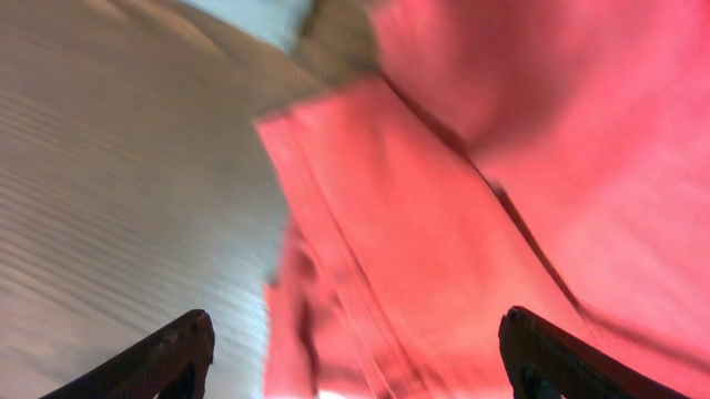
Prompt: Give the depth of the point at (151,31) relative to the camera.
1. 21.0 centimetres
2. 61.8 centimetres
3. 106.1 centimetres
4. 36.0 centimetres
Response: 1

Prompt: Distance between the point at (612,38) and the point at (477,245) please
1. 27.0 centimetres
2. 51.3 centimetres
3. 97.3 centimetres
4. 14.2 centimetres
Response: 4

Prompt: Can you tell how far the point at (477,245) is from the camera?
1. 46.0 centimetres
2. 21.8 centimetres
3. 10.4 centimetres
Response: 2

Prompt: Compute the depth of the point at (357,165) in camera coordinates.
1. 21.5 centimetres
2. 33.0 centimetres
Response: 1

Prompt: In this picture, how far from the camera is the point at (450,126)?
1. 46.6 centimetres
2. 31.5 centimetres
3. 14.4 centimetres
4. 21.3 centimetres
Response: 4

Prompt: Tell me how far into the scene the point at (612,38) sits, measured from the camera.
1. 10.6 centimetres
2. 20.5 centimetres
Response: 2

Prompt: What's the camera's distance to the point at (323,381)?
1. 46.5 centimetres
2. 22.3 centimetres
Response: 2

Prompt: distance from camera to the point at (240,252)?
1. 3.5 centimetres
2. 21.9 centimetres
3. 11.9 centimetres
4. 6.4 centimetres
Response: 2

